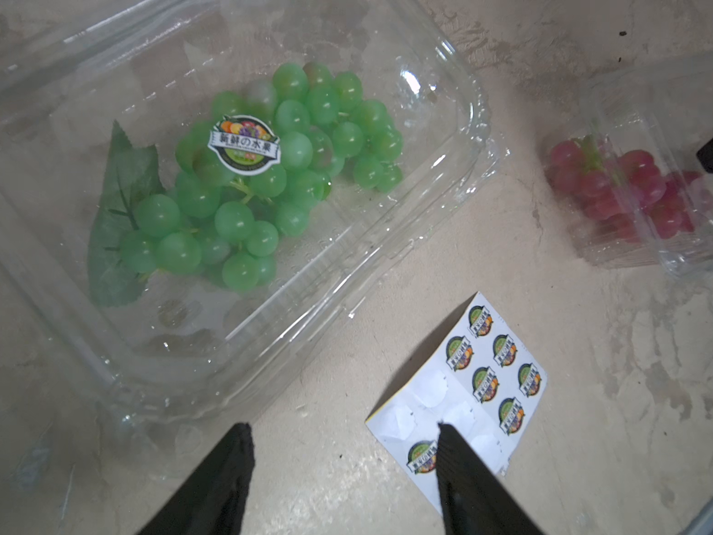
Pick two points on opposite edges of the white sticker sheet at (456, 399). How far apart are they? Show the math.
Physical size: about 8.1 cm
Endpoints: (420, 367), (513, 451)
Size in pixels = sqrt((513 - 420)^2 + (451 - 367)^2) = 125 px
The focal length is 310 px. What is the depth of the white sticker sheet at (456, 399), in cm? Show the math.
Distance from the camera = focal length * physical size / size in pixels = 310 * 8.1 / 125 = 20.1 cm
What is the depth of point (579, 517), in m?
0.205
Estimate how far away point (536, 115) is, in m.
0.259
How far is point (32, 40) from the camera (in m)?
0.183
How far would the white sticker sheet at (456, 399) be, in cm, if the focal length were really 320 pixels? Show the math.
Distance from the camera = focal length * physical size / size in pixels = 320 * 8.1 / 125 = 20.7 cm
